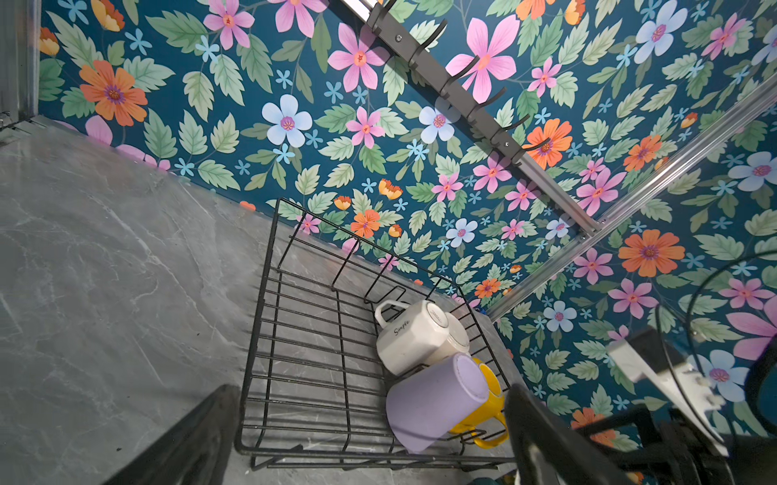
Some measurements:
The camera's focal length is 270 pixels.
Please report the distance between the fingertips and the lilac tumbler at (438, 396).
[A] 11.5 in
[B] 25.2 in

[A] 11.5 in

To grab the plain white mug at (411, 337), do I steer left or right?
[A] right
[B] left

[A] right

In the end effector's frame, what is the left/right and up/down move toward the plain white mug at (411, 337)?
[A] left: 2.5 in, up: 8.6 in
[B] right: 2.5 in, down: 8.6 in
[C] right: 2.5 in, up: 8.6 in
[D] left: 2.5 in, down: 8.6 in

[B] right: 2.5 in, down: 8.6 in

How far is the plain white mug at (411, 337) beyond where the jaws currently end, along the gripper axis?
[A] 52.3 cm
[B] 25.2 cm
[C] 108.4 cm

[B] 25.2 cm

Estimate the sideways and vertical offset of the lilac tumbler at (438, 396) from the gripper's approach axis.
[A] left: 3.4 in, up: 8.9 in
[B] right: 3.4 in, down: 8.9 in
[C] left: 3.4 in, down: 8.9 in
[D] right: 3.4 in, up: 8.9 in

[B] right: 3.4 in, down: 8.9 in

